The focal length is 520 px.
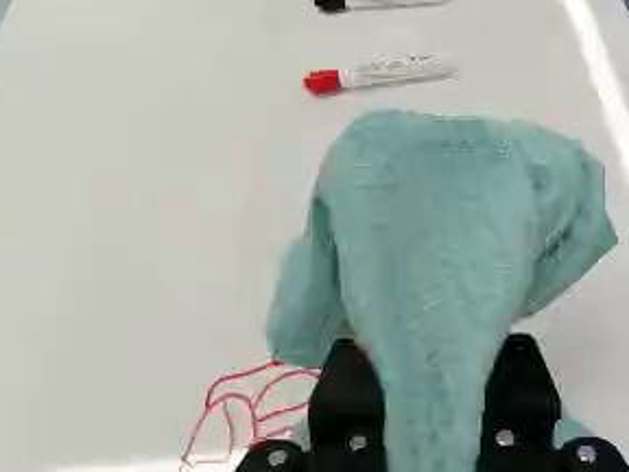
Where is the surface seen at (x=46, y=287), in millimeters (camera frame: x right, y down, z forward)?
(-176, 35, 399)

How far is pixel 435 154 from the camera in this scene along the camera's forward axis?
14.5cm

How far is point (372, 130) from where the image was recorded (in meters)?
0.152

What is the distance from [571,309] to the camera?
0.296 meters

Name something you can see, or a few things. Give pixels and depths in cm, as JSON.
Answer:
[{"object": "white table", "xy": [101, 230], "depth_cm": 41.6}]

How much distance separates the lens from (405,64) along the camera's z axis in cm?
42.2

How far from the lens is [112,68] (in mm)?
515

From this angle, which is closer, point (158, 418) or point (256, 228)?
point (158, 418)

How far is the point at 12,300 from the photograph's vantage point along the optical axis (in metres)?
0.400

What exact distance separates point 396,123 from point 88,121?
1.297 ft

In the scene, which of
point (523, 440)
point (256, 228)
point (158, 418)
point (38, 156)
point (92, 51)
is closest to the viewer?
point (523, 440)

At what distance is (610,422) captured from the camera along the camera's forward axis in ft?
0.848

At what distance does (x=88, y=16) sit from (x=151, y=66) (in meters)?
0.117

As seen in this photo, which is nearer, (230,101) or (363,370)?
(363,370)

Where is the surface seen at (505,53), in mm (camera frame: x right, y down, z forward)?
(162, -156, 421)

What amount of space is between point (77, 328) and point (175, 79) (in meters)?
0.229

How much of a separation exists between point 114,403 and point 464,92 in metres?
0.326

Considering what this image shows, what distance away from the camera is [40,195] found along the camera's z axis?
0.449 meters
